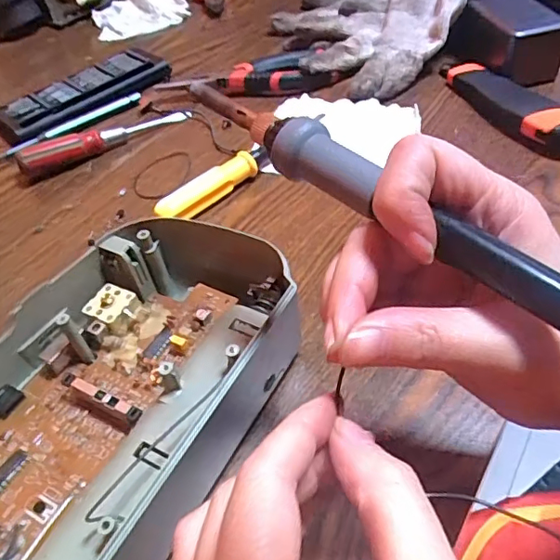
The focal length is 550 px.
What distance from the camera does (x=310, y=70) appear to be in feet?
1.535

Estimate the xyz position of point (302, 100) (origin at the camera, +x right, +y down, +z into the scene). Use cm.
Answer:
(1.9, -15.6, 46.7)

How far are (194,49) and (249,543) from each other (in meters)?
0.525

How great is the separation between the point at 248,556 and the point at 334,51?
447mm

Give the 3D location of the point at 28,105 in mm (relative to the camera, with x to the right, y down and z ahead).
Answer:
(-221, -154, 482)

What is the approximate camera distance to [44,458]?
25.0cm

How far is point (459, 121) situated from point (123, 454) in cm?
34.8

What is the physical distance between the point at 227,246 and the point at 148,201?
0.129 meters

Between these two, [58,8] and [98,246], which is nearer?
[98,246]

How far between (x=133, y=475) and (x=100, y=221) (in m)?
0.216

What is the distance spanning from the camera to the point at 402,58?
45.7cm

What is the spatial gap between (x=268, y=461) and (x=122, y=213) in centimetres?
29.1

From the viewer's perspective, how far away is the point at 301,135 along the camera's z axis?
19.2cm

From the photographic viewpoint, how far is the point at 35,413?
26.6 cm

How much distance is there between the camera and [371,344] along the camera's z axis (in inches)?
5.94

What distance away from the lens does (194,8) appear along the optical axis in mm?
611

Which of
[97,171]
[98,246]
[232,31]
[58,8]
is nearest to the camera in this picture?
[98,246]

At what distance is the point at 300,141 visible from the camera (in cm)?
19.0

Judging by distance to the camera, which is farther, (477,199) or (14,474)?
(14,474)

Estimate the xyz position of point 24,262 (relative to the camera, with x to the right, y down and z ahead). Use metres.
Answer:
(-0.169, -0.012, 0.370)

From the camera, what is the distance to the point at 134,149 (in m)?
0.443

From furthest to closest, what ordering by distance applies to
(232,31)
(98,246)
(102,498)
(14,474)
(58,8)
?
(58,8) > (232,31) > (98,246) > (14,474) > (102,498)

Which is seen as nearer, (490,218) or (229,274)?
(490,218)
